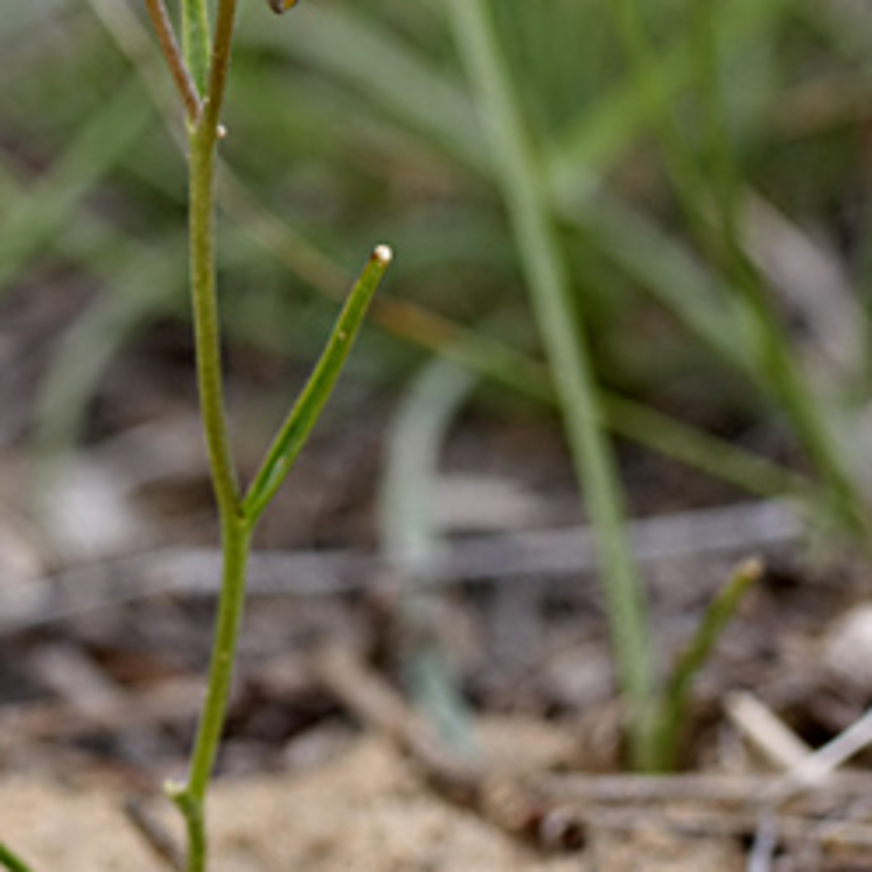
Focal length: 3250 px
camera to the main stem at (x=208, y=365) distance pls 0.197 metres.
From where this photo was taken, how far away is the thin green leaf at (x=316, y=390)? 0.190 metres.
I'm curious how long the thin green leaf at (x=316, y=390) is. 0.018 metres.
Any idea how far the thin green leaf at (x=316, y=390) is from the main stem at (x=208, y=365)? 0.009 metres.
